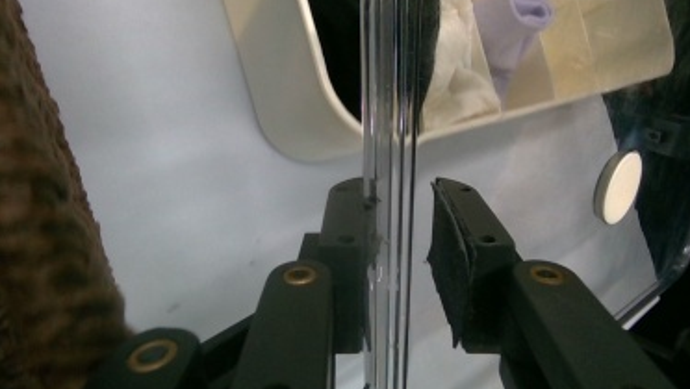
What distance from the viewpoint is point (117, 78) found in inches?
6.42

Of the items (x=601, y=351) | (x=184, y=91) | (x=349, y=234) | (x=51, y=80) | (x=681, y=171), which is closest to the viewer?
(x=601, y=351)

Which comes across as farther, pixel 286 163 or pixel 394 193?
pixel 286 163

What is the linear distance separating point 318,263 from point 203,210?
118 mm

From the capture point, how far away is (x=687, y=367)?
56mm

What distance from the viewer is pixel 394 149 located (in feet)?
0.31

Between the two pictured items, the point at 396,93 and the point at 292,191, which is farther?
the point at 292,191

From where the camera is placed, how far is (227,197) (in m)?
0.18

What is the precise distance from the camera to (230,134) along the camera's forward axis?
7.27 inches

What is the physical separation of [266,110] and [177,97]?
3.8 centimetres

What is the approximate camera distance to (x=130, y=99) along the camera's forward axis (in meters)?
0.17

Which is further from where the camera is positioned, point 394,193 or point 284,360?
point 394,193

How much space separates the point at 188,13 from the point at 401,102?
0.440ft

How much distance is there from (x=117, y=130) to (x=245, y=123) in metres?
0.05

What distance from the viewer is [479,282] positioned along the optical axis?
0.08 meters

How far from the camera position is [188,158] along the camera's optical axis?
175mm

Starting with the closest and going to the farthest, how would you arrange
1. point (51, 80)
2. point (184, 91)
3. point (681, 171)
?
1. point (51, 80)
2. point (184, 91)
3. point (681, 171)

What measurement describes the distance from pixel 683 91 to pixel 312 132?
0.26m

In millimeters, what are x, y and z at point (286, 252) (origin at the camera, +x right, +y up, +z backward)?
(-28, -28, -193)

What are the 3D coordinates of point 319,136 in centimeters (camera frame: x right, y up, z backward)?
(-0.9, 2.2, -15.3)

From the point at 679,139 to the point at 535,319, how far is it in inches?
11.53

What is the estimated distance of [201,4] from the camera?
182mm

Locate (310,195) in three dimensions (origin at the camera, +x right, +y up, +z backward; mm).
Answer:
(-17, 0, -202)
